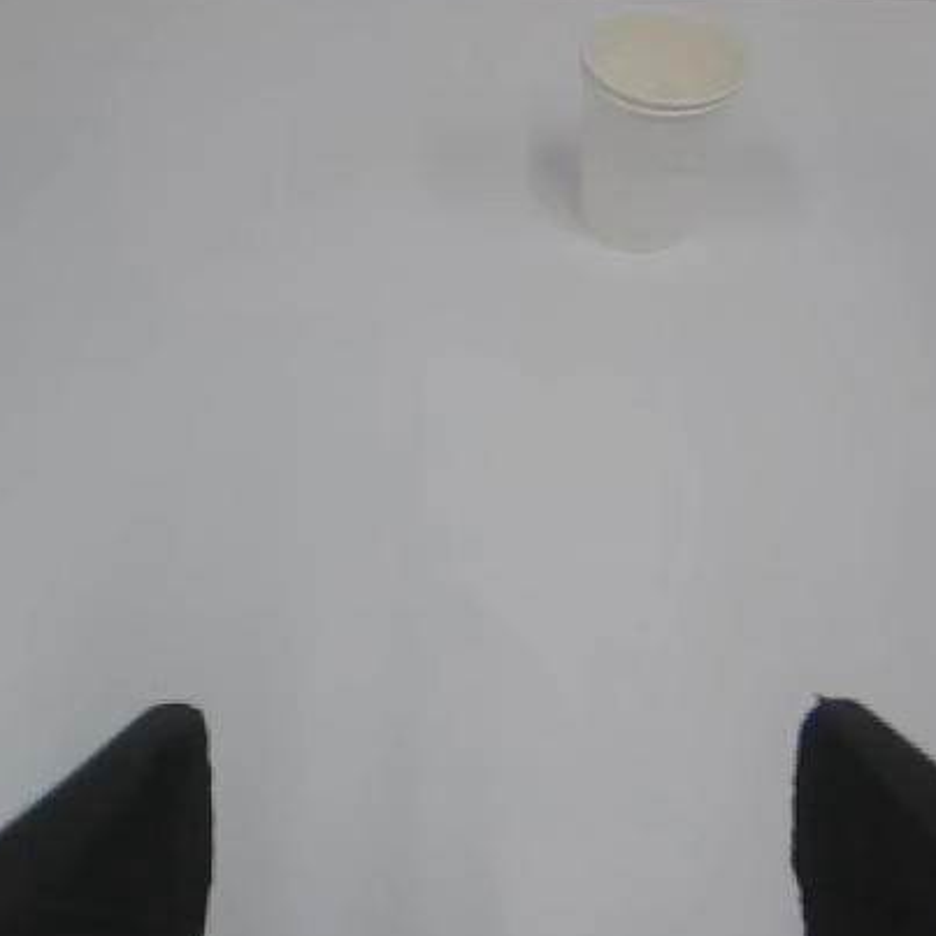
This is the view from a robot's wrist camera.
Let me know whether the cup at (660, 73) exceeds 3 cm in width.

Yep.

